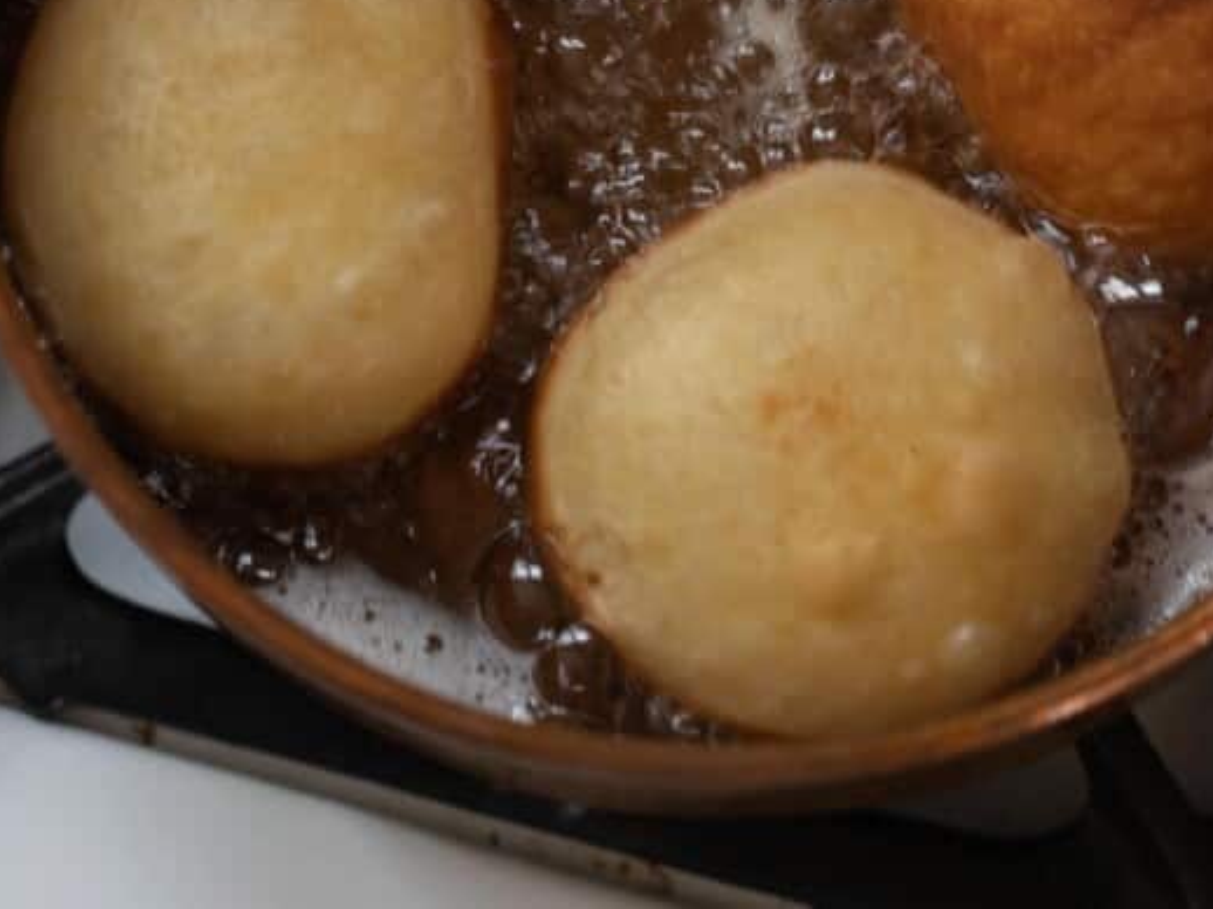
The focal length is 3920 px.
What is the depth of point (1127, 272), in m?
0.620
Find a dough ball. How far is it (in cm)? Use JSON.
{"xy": [832, 455], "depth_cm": 57.7}
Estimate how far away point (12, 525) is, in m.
0.637
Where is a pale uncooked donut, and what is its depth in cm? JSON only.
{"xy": [265, 165], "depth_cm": 58.8}
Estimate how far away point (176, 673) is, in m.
0.647
